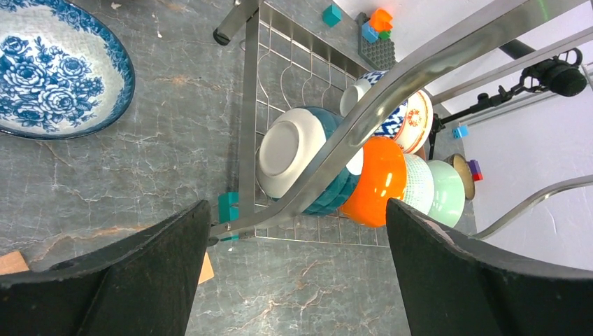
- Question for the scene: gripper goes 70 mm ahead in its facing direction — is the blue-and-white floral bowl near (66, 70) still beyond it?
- Yes.
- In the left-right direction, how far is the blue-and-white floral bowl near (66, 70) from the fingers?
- It's 202 mm to the left.
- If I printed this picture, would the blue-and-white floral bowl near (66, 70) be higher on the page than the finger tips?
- Yes.
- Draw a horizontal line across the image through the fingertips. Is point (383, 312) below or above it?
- In the image, point (383, 312) is below the fingertips.
